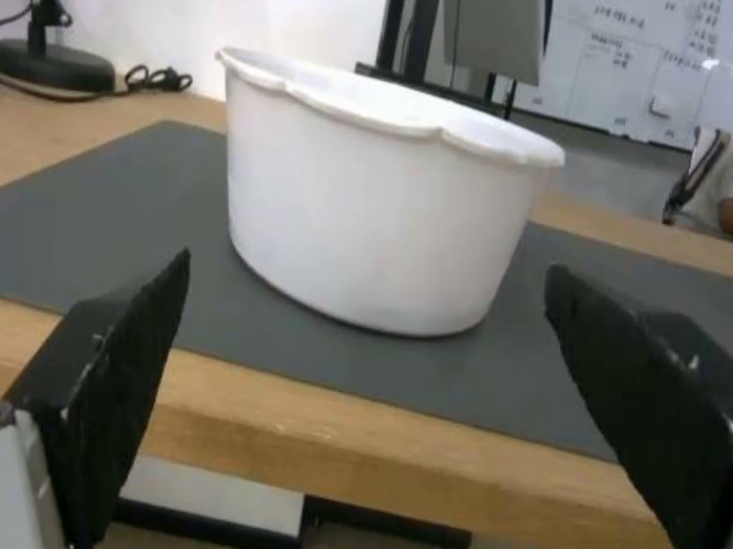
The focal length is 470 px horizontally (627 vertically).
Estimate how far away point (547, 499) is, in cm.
21.3
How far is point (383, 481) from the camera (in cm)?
21.7
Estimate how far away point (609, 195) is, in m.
3.086
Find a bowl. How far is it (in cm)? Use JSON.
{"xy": [383, 220], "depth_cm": 23.8}
